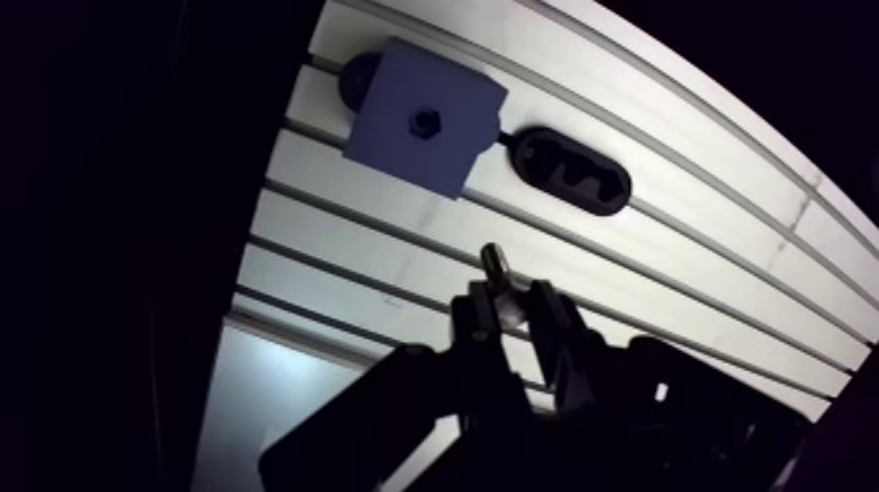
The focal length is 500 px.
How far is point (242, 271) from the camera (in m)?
0.40
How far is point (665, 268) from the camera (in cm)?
41.5
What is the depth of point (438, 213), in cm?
38.5
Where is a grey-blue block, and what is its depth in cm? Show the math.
Pixel: (425, 122)
Opposite edges: (367, 96), (489, 145)
Apparent size = √((489 - 367)² + (145 - 96)²) = 131 px
Real size ≈ 7.7 cm
Depth = focal length × real size / apparent size = 500 × 7.7 / 131 = 29.4 cm
